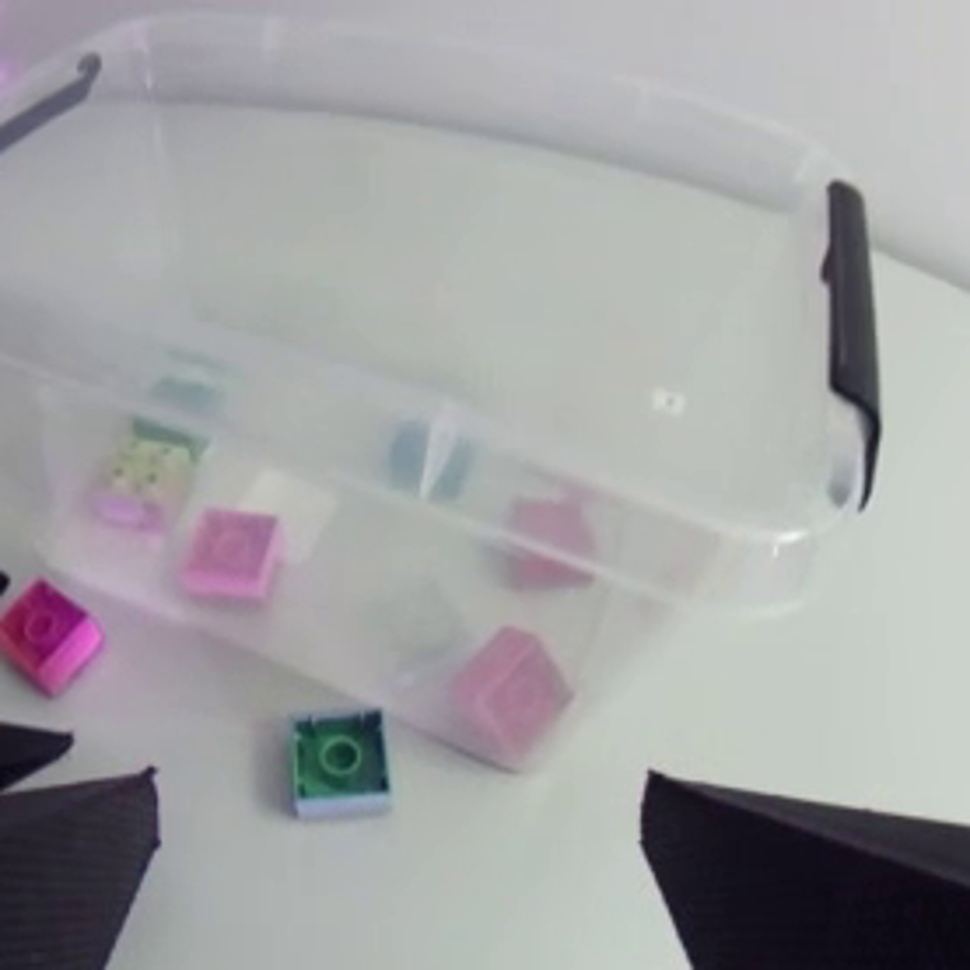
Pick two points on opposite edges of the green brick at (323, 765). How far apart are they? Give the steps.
Actual size: about 3.3 cm
Edges: (288, 765), (386, 765)
Size in pixels = 386 - 288 = 98 px
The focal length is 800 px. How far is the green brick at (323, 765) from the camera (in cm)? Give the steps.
Distance = focal length * actual size / size in pixels = 800 * 3.3 / 98 = 26.9 cm
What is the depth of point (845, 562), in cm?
33.4
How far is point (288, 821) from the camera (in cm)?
26.4
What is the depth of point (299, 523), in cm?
20.0
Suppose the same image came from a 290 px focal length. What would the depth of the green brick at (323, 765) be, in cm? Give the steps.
Distance = focal length * actual size / size in pixels = 290 * 3.3 / 98 = 9.8 cm
